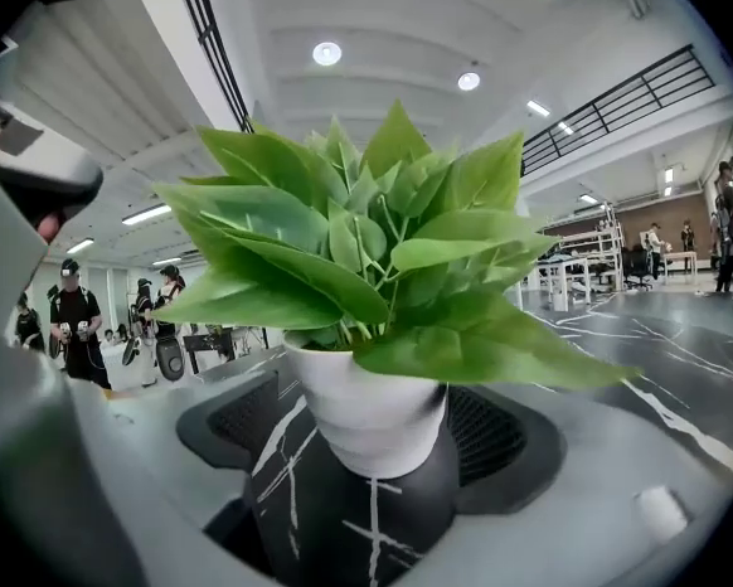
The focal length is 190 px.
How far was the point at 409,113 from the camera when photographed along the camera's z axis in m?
4.458

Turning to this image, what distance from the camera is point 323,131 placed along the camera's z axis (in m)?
4.784

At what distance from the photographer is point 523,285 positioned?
4.610m

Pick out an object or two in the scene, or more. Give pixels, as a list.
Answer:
- white pot (369, 416)

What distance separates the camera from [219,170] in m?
1.995

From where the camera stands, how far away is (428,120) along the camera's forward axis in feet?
15.548

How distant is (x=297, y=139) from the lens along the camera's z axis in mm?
4794
